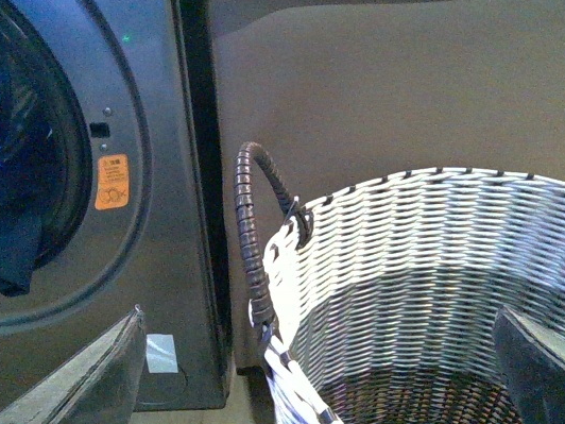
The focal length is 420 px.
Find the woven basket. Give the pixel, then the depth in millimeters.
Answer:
(434, 240), 453 millimeters

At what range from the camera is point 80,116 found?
40.0 centimetres

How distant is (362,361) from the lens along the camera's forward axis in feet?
1.61

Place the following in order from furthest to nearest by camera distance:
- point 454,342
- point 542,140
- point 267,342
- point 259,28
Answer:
point 454,342, point 542,140, point 259,28, point 267,342

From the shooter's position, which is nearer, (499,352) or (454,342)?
(499,352)

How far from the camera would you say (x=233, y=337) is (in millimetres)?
584

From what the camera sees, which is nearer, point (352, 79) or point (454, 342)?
point (352, 79)

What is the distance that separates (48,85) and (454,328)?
50.3cm

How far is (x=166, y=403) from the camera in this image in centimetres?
59.7

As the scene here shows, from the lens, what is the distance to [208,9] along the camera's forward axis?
1.238 ft

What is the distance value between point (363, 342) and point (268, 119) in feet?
0.88

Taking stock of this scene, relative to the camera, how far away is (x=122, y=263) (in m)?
0.47

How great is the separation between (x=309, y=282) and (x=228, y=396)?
35.7 cm

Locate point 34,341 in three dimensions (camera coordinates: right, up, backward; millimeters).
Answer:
(-317, -166, -526)

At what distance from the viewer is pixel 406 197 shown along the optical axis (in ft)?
1.38

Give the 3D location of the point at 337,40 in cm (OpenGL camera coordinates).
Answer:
(4.9, 15.4, -38.6)

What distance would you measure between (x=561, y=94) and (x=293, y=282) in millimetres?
322

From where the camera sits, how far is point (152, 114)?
1.301 feet
